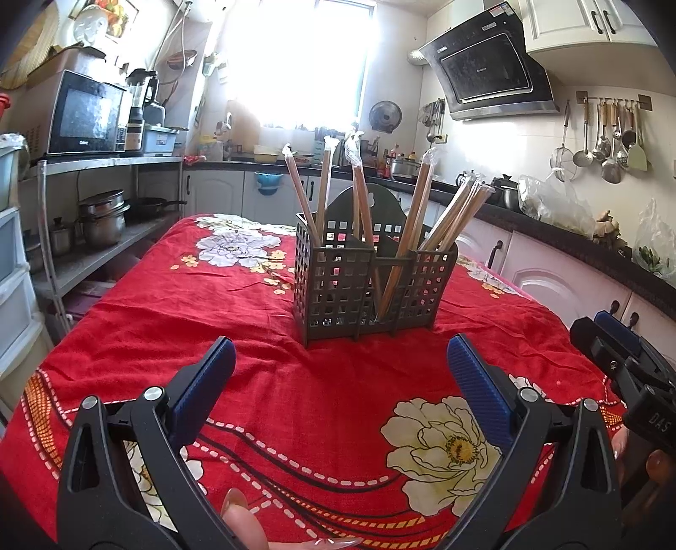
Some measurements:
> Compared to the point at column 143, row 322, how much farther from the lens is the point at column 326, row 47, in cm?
154
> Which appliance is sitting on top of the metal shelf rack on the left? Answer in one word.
Microwave
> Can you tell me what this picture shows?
A bright kitchen with a holder of chopsticks standing on a red flowered cloth, with gripper jaws in the foreground and cabinets, a range hood and hanging utensils behind.
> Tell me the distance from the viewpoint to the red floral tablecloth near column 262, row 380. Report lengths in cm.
20
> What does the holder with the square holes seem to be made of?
It seems to be made of plastic.
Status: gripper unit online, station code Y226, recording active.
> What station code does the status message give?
Station code Y226
